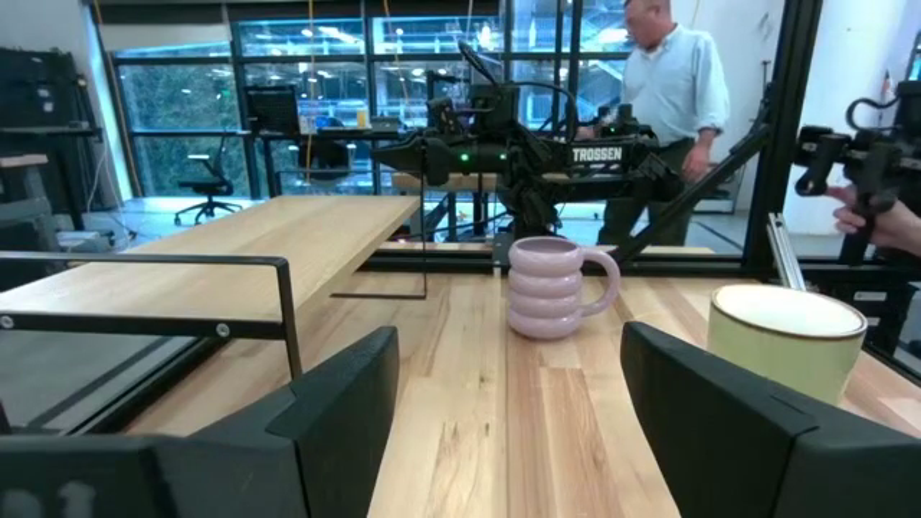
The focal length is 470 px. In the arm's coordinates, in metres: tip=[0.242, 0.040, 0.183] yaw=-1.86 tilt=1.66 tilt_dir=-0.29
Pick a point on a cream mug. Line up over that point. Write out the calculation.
Cream mug: pixel (785, 338)
Spot straight below the gripper: below the picture
Offset right in the picture ≈ 0.198 m
Offset up in the picture ≈ 0.177 m
Picture right, in the arm's axes = (cos(yaw), sin(yaw)) = (cos(-1.86), sin(-1.86)) = (-0.285, -0.958)
Picture up, in the arm's axes = (-sin(yaw), cos(yaw)) = (0.958, -0.285)
Move = offset right * picture right + offset up * picture up = 0.198 * (-0.285, -0.958) + 0.177 * (0.958, -0.285) = (0.113, -0.240) m
Goal = tip + move = (0.242, 0.040) + (0.113, -0.240) = (0.355, -0.200) m
Length of the move = sqrt(0.113^2 + (-0.240)^2) = 0.265 m
Lined up already (within 0.02 m)? 0.265 >= 0.02, so no
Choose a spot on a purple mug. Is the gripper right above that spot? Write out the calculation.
Purple mug: pixel (554, 285)
Spot straight below the gripper: below the picture
Offset right in the picture ≈ 0.089 m
Offset up in the picture ≈ 0.398 m
Picture right, in the arm's axes = (cos(yaw), sin(yaw)) = (cos(-1.86), sin(-1.86)) = (-0.285, -0.958)
Picture up, in the arm's axes = (-sin(yaw), cos(yaw)) = (0.958, -0.285)
Move = offset right * picture right + offset up * picture up = 0.089 * (-0.285, -0.958) + 0.398 * (0.958, -0.285) = (0.356, -0.199) m
Goal = tip + move = (0.242, 0.040) + (0.356, -0.199) = (0.598, -0.159) m
Length of the move = sqrt(0.356^2 + (-0.199)^2) = 0.408 m
Lined up (within 0.02 m)? 0.408 >= 0.02, so no
